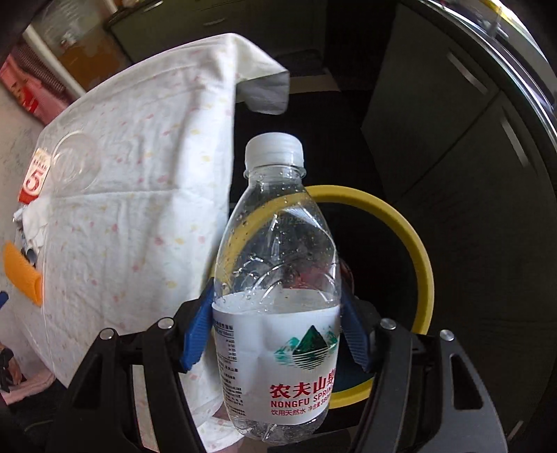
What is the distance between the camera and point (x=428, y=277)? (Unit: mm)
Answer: 176 millimetres
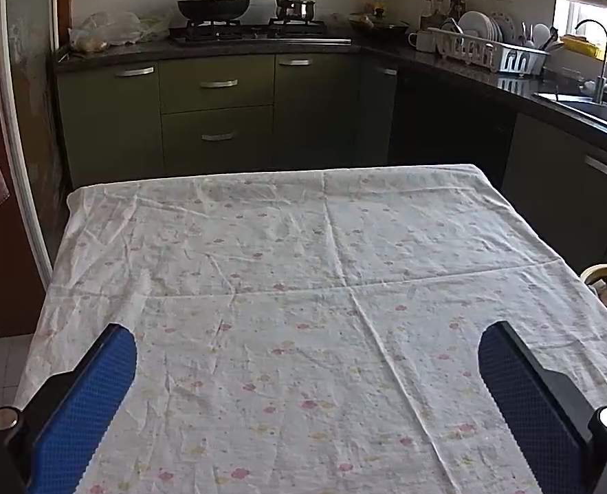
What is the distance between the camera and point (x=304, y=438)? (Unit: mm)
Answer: 278 millimetres
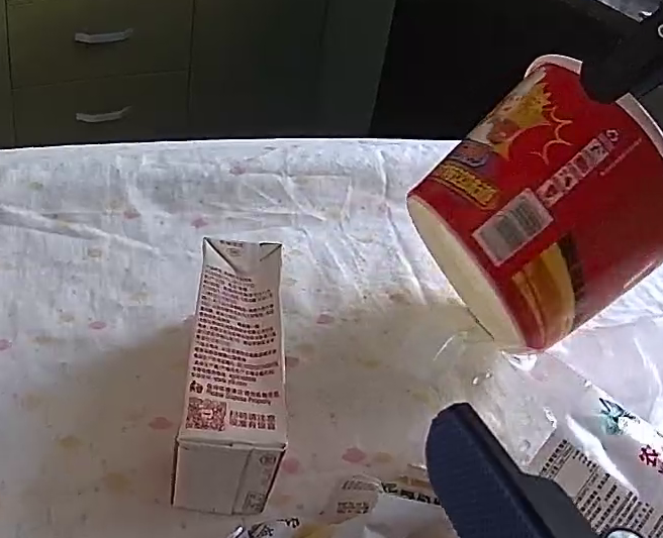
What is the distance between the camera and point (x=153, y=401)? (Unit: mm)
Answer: 266 millimetres
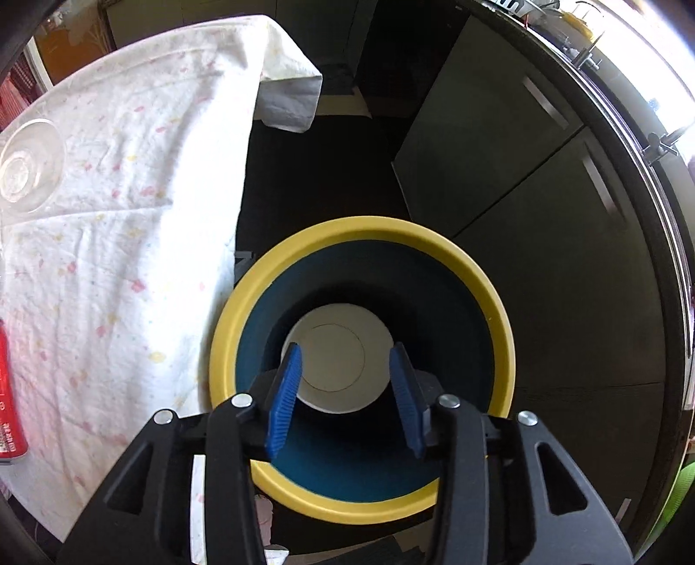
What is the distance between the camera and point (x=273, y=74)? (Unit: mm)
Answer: 237 millimetres
